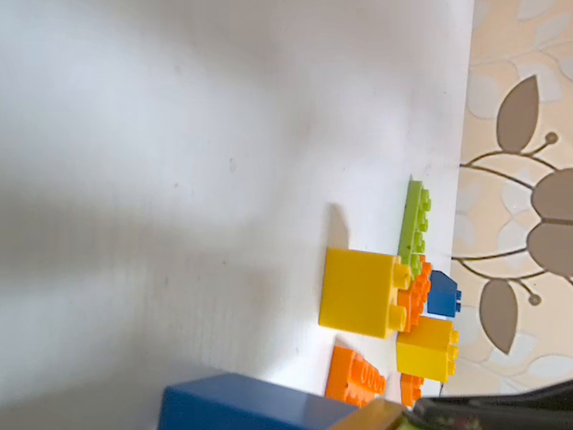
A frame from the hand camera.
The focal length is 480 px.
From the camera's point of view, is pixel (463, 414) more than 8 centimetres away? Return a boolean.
true
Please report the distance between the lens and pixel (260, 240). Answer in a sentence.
From where the picture was taken, pixel (260, 240) is about 14.4 centimetres away.
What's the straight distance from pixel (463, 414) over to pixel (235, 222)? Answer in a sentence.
The segment joining pixel (463, 414) and pixel (235, 222) has a length of 7.7 centimetres.
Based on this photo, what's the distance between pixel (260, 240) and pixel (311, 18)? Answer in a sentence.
Taking depth into account, pixel (260, 240) and pixel (311, 18) are 7.3 centimetres apart.
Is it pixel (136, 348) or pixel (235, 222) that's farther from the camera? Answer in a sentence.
Of pixel (136, 348) and pixel (235, 222), the one with the larger depth is pixel (235, 222).
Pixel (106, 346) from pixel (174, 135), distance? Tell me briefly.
Straight-line distance, pixel (106, 346) to pixel (174, 135): 4.2 centimetres.
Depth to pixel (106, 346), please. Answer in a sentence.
Along the camera's viewing axis, pixel (106, 346) is 9.3 centimetres out.
